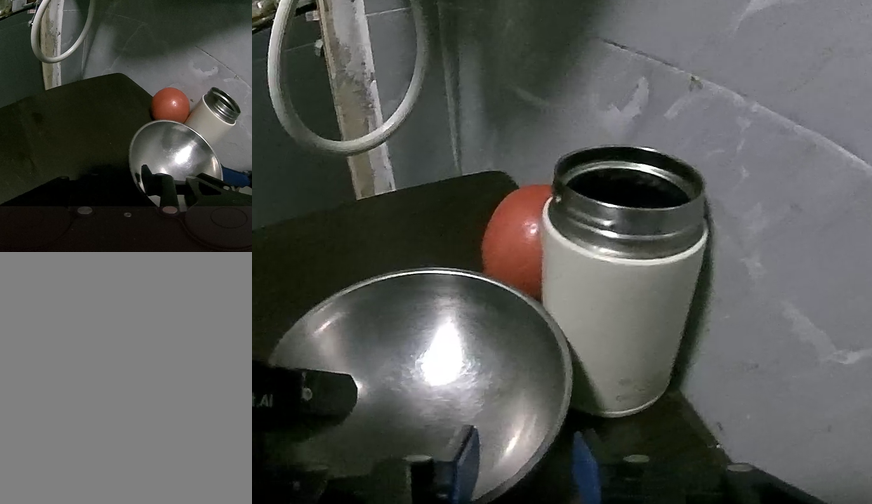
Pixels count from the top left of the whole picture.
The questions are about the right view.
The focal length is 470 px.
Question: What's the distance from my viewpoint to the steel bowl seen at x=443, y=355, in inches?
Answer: 7.6 in.

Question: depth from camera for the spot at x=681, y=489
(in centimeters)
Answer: I'd estimate 8.0 cm.

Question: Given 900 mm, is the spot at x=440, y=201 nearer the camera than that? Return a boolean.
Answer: true

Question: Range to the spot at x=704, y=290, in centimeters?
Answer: The camera is 20.1 cm from the spot at x=704, y=290.

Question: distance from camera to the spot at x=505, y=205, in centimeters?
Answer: That's 25.4 cm.

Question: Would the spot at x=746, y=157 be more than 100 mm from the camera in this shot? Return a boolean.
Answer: true

